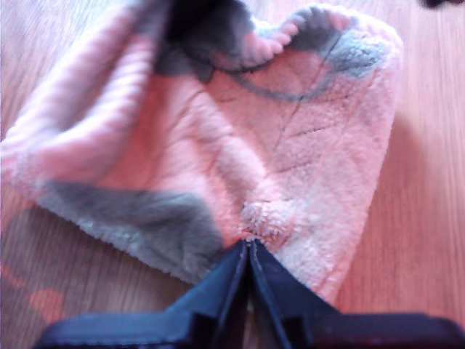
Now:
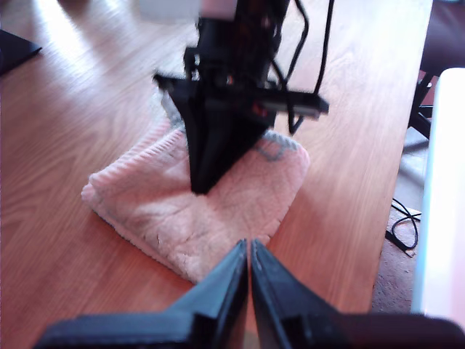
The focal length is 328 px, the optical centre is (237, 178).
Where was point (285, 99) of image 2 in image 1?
moved
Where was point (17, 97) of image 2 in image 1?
out of view
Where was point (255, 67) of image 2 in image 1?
out of view
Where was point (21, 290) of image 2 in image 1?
out of view
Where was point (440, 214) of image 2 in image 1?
out of view
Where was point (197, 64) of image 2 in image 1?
out of view
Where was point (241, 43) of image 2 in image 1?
out of view
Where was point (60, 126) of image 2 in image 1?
out of view
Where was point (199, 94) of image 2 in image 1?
out of view
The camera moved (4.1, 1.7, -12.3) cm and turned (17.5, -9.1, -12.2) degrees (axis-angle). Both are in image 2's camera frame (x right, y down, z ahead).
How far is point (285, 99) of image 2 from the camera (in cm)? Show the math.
Match in image 1: it moved, so can't triangulate
Estimated depth ≈ 23.2 cm
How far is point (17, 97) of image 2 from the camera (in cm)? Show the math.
Match in image 1: out of view, so can't triangulate
Estimated depth ≈ 35.8 cm
